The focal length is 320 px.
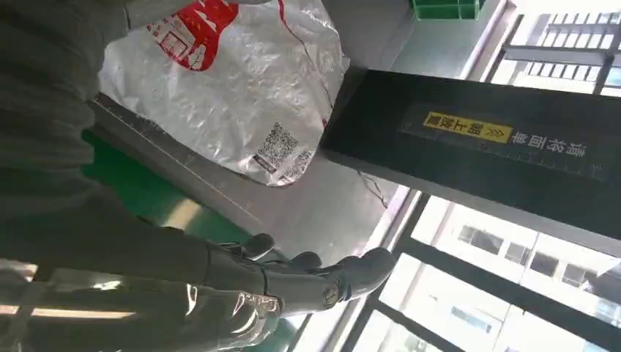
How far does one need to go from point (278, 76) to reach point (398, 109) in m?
0.179

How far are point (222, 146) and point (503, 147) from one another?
0.870 ft

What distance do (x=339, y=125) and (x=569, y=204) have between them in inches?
10.01

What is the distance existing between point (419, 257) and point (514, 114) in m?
2.135

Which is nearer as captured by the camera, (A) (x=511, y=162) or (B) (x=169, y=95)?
(B) (x=169, y=95)

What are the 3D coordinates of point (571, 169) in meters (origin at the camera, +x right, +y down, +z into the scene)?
(0.228, -0.007, 0.274)

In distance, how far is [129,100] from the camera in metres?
0.206

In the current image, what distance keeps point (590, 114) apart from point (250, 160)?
311 millimetres

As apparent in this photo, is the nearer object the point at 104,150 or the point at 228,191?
the point at 104,150

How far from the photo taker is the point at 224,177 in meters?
0.314

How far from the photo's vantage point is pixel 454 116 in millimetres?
345

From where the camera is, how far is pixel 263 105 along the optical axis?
26.0 cm

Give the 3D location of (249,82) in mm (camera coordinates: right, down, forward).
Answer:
(-48, -74, 246)

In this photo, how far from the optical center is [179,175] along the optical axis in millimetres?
279

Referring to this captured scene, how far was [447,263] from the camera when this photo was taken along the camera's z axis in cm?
217.5

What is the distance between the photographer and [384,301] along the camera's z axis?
225.9 cm

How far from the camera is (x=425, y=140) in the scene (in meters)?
0.349

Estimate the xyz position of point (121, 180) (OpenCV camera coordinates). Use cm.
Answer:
(-14.8, 0.1, 24.5)

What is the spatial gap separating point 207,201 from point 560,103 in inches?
13.97

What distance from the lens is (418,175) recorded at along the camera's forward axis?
0.339m
